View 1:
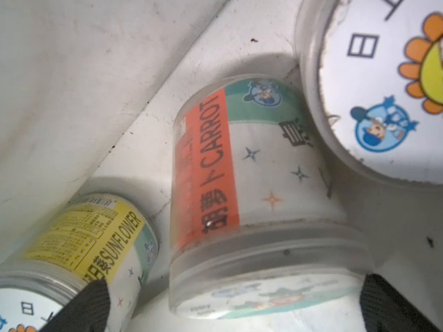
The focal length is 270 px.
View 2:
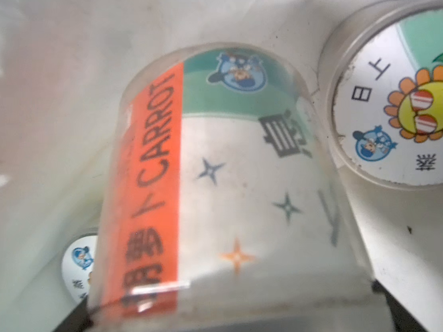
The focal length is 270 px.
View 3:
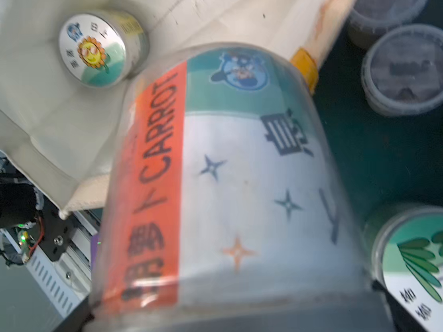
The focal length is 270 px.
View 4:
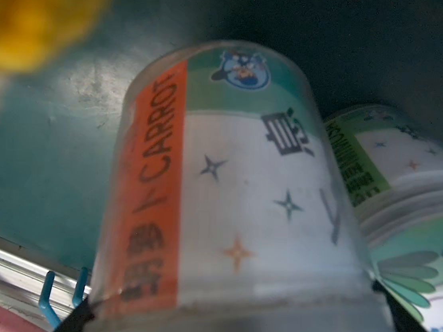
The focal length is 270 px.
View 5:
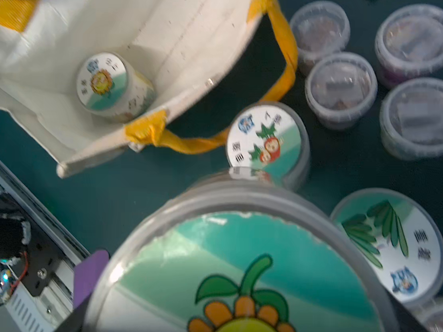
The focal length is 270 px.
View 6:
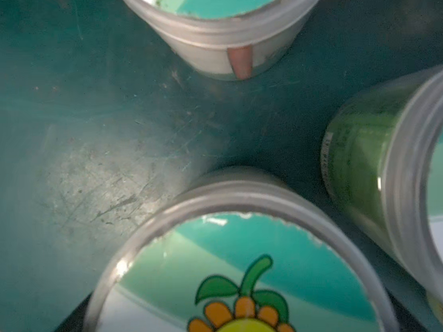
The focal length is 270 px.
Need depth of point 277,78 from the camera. around 16.0 cm
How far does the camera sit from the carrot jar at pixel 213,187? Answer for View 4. around 6.5 cm
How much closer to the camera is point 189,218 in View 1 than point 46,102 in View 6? 7.0 cm
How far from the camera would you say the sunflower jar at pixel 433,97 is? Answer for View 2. around 11.1 cm
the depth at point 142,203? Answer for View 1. around 20.1 cm
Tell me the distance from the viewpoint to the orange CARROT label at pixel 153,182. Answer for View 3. around 7.0 cm
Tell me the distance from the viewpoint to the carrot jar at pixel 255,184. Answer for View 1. around 9.3 cm
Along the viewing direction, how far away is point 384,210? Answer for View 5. around 22.1 cm
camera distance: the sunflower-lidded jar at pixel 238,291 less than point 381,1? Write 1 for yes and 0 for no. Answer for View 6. 1
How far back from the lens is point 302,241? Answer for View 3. around 6.2 cm
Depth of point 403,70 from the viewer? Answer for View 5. around 26.5 cm
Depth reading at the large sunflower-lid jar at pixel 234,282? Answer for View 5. around 6.7 cm
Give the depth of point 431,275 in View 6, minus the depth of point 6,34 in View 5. -18.0 cm
